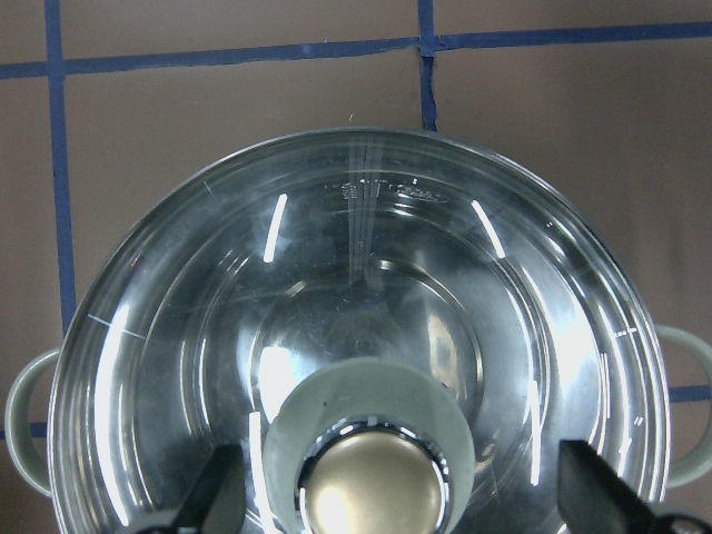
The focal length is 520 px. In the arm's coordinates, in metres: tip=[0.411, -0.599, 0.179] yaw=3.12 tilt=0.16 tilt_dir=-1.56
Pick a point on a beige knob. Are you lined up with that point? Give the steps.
Beige knob: at (374, 484)
Spot straight below the gripper: (396, 453)
Offset right in the image ≈ -0.007 m
Offset up in the image ≈ -0.003 m
Image right, in the arm's axes = (cos(yaw), sin(yaw)) = (cos(3.12), sin(3.12)) = (-1.000, 0.022)
Image up, in the arm's axes = (-sin(yaw), cos(yaw)) = (-0.022, -1.000)
Move = offset right · image right + offset up · image up = -0.007 · (-1.000, 0.022) + (-0.003) · (-0.022, -1.000) = (0.007, 0.003) m
Goal = tip + move = (0.411, -0.599) + (0.007, 0.003) = (0.418, -0.596) m
Distance to move = √(0.007² + 0.003²) = 0.008 m
Lined up (within 0.02 m)? 0.008 < 0.02, so yes
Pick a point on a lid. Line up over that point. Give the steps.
Lid: at (317, 249)
Spot straight below the gripper: (396, 453)
Offset right in the image ≈ -0.034 m
Offset up in the image ≈ 0.073 m
Image right, in the arm's axes = (cos(yaw), sin(yaw)) = (cos(3.12), sin(3.12)) = (-1.000, 0.022)
Image up, in the arm's axes = (-sin(yaw), cos(yaw)) = (-0.022, -1.000)
Move = offset right · image right + offset up · image up = -0.034 · (-1.000, 0.022) + 0.073 · (-0.022, -1.000) = (0.032, -0.074) m
Goal = tip + move = (0.411, -0.599) + (0.032, -0.074) = (0.443, -0.673) m
Distance to move = √(0.032² + (-0.074)²) = 0.081 m
Lined up before the move (within 0.02 m)? 0.081 ≥ 0.02, so no
